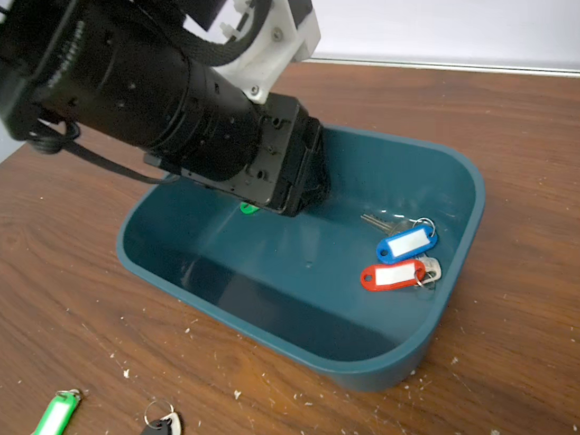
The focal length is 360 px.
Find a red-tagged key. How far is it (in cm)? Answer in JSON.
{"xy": [381, 277], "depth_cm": 27.2}
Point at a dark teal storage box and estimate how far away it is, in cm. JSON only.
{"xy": [265, 271], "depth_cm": 30.9}
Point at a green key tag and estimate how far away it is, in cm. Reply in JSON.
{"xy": [53, 423], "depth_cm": 26.8}
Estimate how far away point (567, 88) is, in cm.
37.2
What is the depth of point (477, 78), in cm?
41.7
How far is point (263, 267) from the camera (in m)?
0.313
